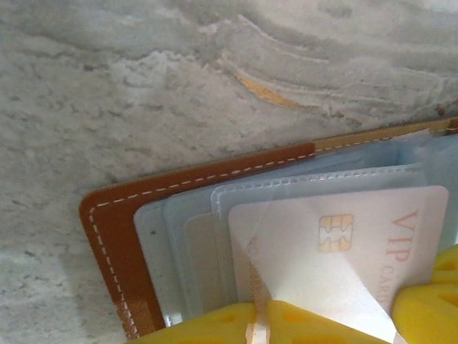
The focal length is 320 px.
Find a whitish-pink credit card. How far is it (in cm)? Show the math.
Location: (346, 238)
Edges: (236, 276), (432, 262)
Apparent size = sqrt((432 - 236)**2 + (276 - 262)**2) = 196 px
Real size ~ 5.4 cm
Depth = focal length * real size / apparent size = 320 * 5.4 / 196 = 8.8 cm
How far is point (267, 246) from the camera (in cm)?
8.1
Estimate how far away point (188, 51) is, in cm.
6.5
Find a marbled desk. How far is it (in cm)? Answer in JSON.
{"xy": [109, 98], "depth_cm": 6.4}
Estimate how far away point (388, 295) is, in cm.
9.3
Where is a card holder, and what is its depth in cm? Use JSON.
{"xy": [117, 238], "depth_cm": 7.5}
